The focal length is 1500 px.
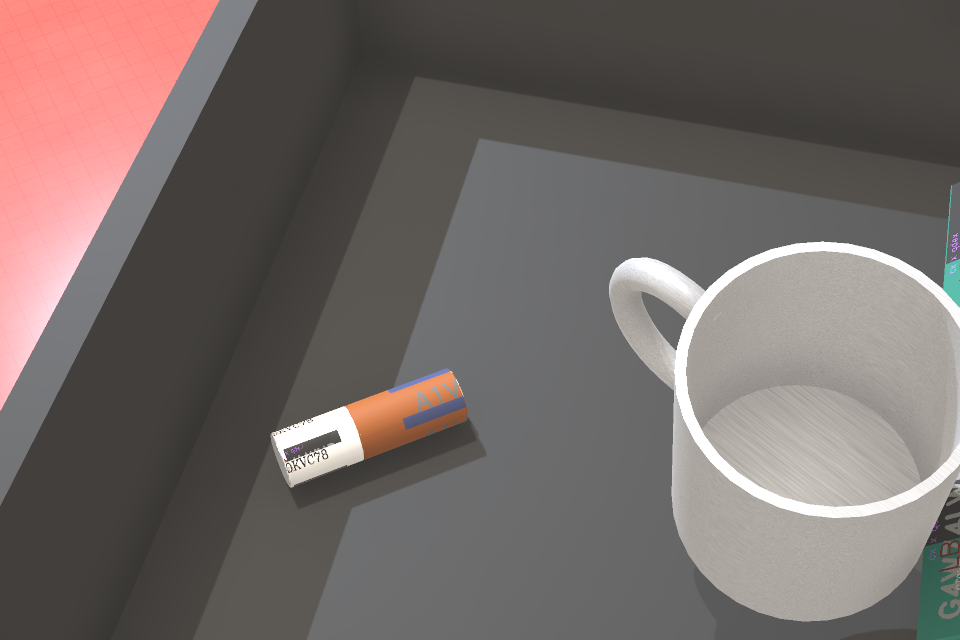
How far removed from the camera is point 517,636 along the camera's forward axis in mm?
513

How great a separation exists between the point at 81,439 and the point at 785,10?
0.333 metres

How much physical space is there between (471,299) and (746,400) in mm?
148

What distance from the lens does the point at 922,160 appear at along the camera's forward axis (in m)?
0.648

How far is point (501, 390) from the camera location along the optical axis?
22.65 inches

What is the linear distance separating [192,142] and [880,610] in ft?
0.929

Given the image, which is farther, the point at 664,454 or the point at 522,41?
the point at 522,41

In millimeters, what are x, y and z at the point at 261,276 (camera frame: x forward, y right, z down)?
(603, -88, -17)

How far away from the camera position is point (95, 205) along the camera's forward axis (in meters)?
0.639

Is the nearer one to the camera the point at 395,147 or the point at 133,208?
the point at 133,208

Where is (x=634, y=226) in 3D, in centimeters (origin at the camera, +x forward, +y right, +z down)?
(62.6, 6.4, -3.9)

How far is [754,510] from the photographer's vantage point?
0.393 meters

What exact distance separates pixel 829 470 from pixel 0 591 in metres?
0.253

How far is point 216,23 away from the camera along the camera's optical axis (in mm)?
530

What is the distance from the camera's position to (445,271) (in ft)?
2.007

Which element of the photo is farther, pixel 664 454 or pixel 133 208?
pixel 664 454

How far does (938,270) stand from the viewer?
0.610 meters
